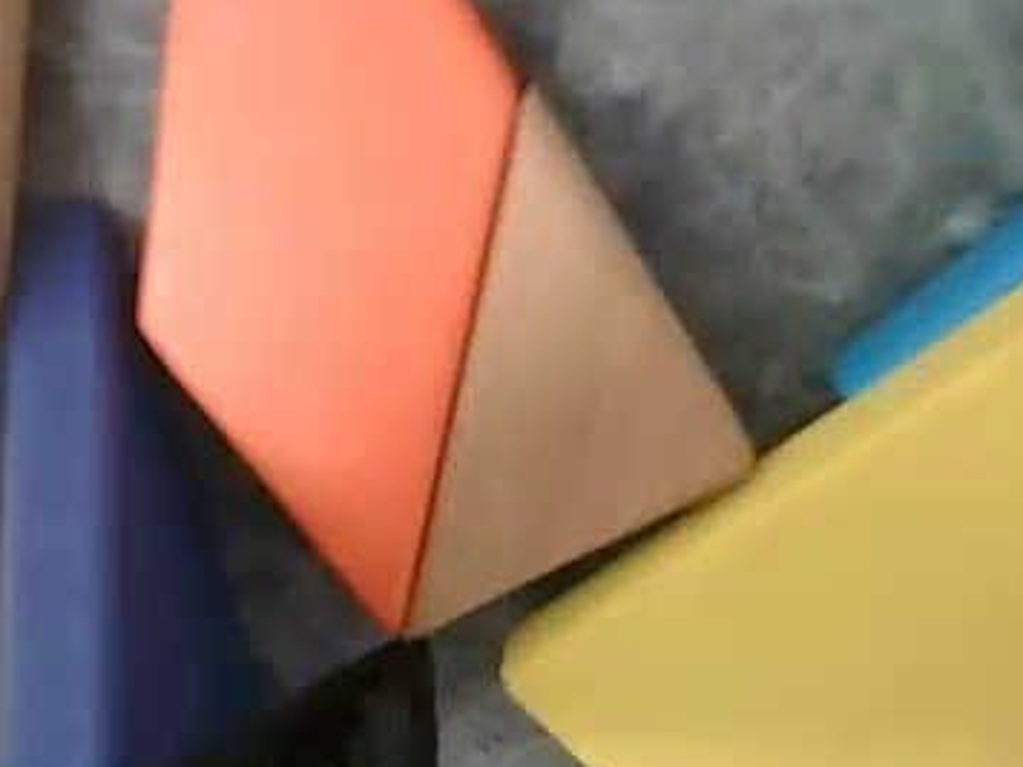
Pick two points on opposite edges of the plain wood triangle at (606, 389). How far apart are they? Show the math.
Actual span ≈ 2.3 cm
Edge pixels: (468, 359), (737, 418)
Span in the image = √((737 − 468)² + (418 − 359)²) = 275 px
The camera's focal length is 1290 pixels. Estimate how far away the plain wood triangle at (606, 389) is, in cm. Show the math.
Depth = focal length × actual span ÷ span in the image = 1290 × 2.3 ÷ 275 = 10.8 cm
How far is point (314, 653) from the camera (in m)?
0.125
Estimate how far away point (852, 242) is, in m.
0.108
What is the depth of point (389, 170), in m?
0.098
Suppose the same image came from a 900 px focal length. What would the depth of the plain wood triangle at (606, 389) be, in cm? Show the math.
Depth = focal length × actual span ÷ span in the image = 900 × 2.3 ÷ 275 = 7.5 cm
